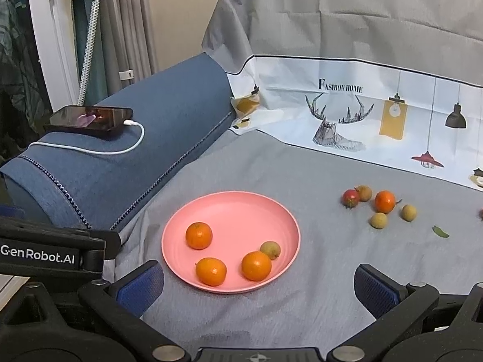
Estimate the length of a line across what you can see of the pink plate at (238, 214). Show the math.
Real span ≈ 20.0 cm
Opposite edges: (161, 242), (299, 242)
Apparent span = 299 - 161 = 138 px
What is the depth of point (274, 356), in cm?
5.7
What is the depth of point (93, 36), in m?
0.720
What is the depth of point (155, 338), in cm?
6.3
